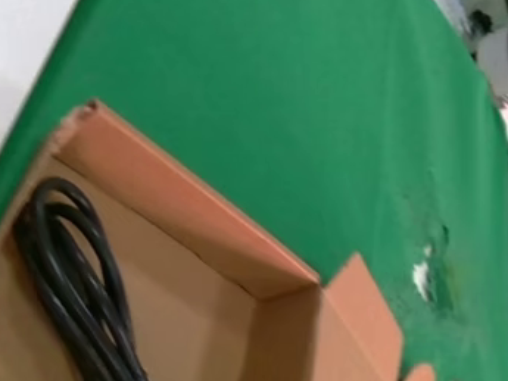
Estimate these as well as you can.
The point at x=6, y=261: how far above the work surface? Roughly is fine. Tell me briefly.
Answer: Its height is 0 centimetres.
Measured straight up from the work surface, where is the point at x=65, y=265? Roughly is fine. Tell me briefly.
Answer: It's 2 centimetres up.
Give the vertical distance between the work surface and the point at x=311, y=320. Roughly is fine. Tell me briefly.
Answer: Its height is 4 centimetres.
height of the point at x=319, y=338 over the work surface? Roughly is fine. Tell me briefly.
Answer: It's 5 centimetres up.
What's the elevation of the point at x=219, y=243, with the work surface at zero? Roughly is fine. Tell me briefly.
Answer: It's 2 centimetres up.
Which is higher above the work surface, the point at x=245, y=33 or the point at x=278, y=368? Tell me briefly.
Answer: It's the point at x=278, y=368.
